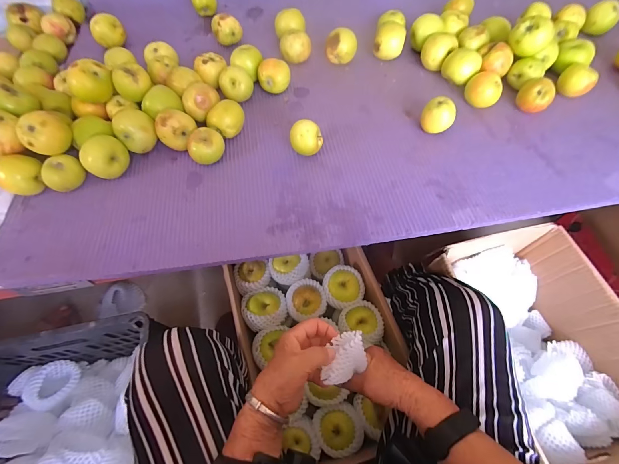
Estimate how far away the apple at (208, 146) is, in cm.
48.6
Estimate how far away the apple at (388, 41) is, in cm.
59.9
